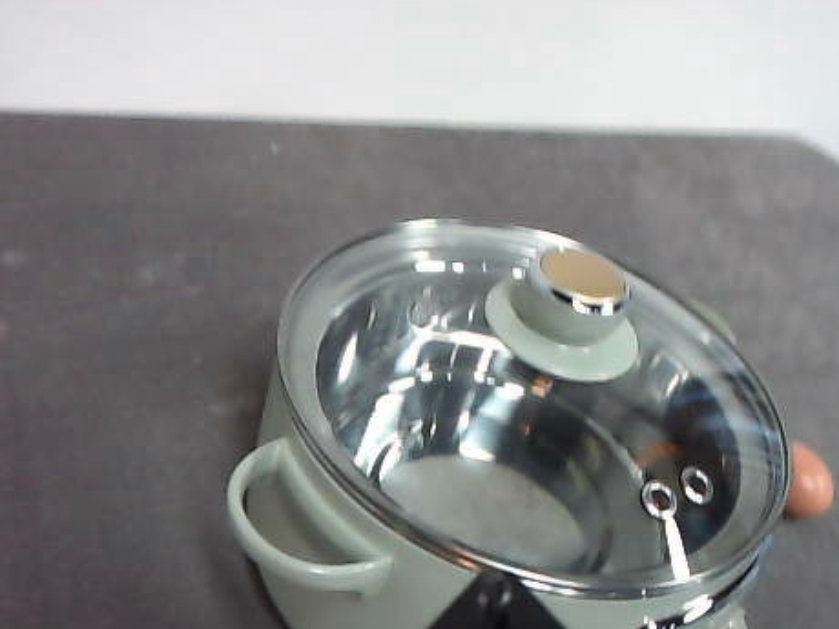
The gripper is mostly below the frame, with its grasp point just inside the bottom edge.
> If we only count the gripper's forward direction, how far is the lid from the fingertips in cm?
34.6 centimetres
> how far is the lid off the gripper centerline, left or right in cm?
right 0.7 centimetres
